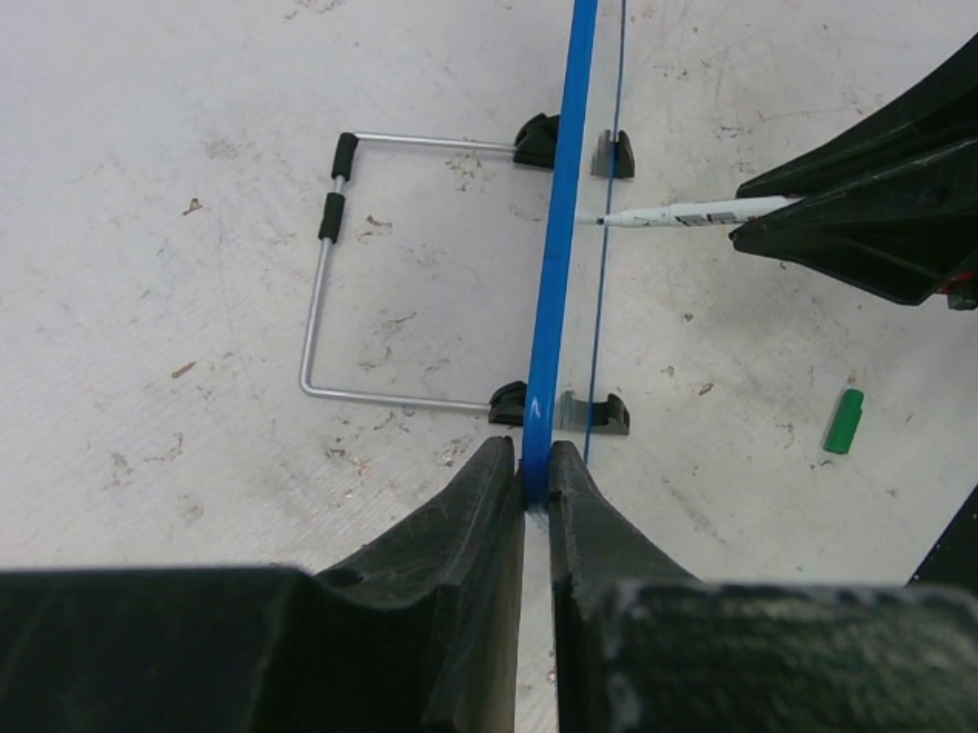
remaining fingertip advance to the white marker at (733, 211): 14.7 centimetres
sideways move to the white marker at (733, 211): right 7.7 centimetres
